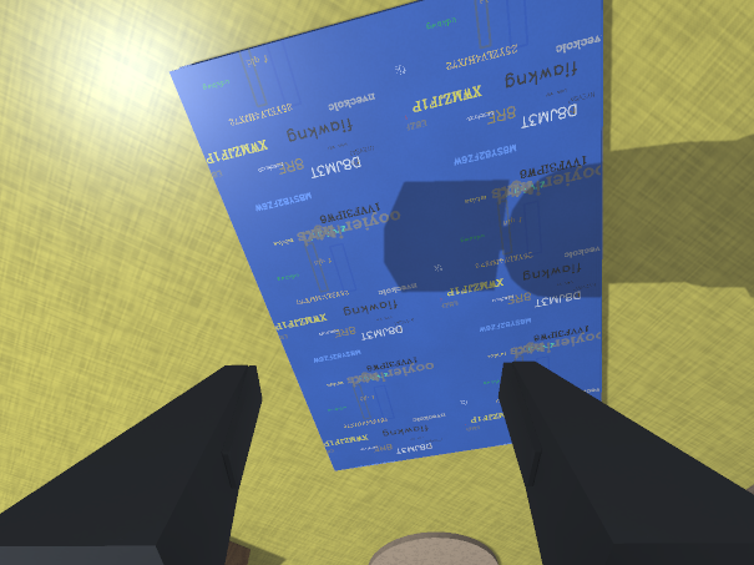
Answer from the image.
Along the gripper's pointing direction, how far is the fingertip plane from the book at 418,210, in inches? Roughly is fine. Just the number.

3

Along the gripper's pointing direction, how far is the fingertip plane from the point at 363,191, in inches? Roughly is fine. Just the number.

3

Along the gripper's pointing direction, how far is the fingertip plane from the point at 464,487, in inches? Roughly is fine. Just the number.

3

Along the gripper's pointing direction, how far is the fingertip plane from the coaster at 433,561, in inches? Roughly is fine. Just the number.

3

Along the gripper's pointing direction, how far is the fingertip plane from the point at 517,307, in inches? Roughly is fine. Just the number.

3

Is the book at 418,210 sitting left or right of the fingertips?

right

